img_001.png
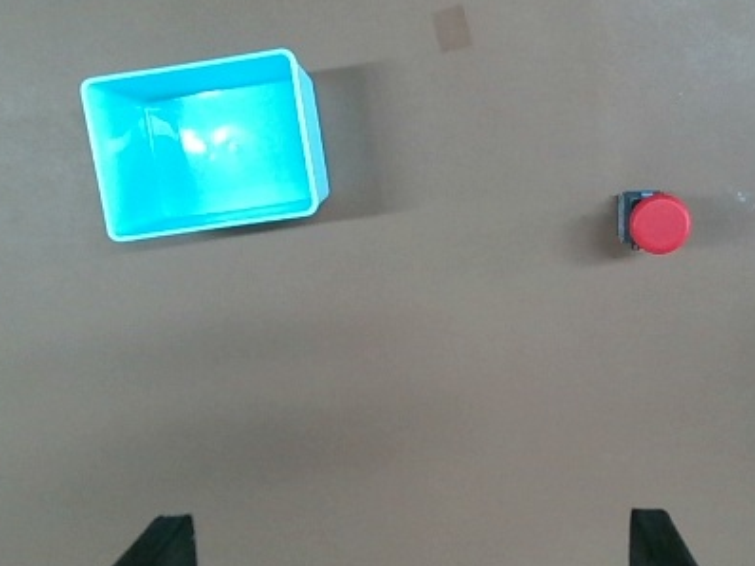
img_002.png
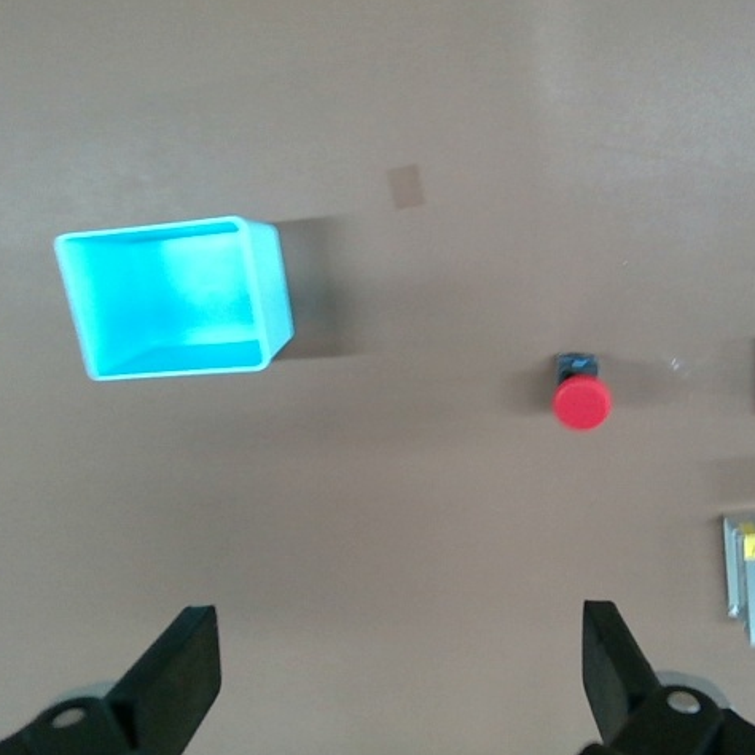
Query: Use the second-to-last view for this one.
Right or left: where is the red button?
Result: right
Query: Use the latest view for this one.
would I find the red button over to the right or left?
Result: right
